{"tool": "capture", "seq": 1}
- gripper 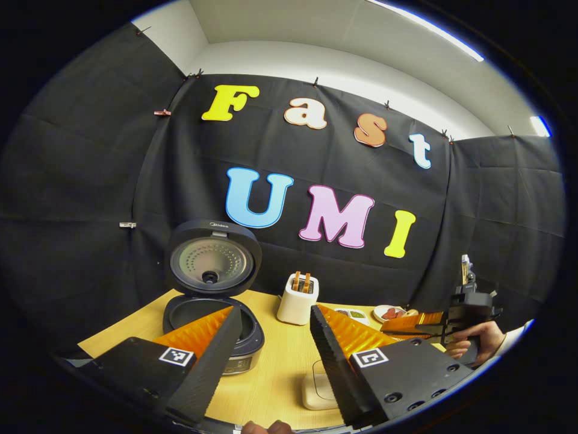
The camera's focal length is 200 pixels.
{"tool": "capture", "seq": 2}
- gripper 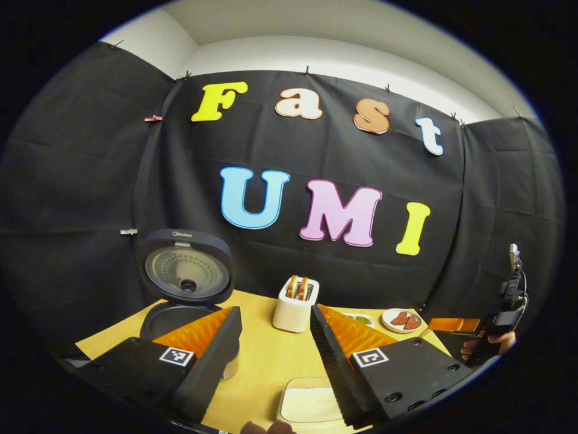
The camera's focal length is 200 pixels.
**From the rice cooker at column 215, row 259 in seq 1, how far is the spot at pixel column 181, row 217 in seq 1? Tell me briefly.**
roughly 61.0cm

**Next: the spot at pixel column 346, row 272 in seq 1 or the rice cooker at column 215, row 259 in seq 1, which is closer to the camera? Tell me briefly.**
The rice cooker at column 215, row 259 in seq 1 is in front.

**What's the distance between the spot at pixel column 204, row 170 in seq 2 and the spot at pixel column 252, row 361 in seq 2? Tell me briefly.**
Roughly 94.3cm.

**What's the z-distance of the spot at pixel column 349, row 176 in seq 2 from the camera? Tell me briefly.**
Roughly 86.2cm from the viewpoint.

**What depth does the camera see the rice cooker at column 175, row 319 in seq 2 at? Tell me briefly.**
Estimated at 37.8cm.

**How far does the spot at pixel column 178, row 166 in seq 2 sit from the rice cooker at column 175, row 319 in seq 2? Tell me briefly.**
approx 83.5cm

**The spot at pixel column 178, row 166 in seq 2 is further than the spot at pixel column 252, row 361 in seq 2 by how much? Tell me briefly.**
Close to 48.3cm.

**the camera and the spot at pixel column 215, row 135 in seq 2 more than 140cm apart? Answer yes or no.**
No.

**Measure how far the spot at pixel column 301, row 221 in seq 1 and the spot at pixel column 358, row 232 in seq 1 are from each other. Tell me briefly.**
Approximately 30.8cm.

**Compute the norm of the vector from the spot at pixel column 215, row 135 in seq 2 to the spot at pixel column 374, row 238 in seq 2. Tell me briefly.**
Just about 99.1cm.

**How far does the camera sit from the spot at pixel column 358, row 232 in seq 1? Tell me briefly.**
It's 97.4cm away.

